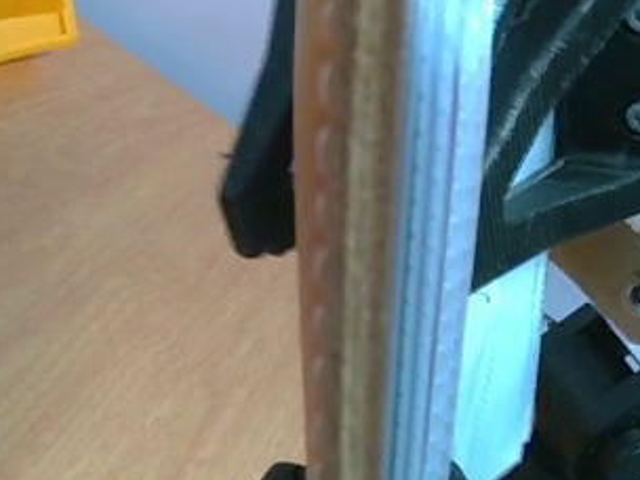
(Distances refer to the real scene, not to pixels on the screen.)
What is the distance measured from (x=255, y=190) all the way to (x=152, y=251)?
17.20 inches

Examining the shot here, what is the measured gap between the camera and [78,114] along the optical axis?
0.644 meters

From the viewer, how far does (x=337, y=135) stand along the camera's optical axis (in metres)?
0.051

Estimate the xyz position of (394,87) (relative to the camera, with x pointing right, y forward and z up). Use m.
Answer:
(0.005, 0.051, 0.009)

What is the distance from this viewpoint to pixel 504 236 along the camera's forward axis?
12.7 centimetres

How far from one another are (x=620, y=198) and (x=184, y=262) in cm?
44.6

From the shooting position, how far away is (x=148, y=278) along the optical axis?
0.535 m

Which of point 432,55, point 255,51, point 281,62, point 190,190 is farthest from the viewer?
point 255,51

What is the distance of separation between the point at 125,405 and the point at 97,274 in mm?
100

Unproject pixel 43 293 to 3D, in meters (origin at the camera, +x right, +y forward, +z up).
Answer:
(-0.157, 0.476, -0.030)

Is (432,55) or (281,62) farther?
(281,62)

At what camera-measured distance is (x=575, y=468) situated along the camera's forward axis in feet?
1.459

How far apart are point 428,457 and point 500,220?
0.227ft

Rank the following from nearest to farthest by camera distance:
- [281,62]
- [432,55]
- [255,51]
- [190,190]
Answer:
[432,55] → [281,62] → [190,190] → [255,51]

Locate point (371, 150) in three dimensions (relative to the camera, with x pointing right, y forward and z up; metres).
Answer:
(0.003, 0.051, 0.006)

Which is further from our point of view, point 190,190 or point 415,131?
point 190,190

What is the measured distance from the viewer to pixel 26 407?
41.0 cm

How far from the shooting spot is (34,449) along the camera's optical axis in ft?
1.294

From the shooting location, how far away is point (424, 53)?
0.052m

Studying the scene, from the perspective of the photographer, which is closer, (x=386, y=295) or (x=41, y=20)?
(x=386, y=295)

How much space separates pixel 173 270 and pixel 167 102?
23.7cm

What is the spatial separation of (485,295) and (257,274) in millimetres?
459

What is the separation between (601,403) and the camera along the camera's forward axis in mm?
433
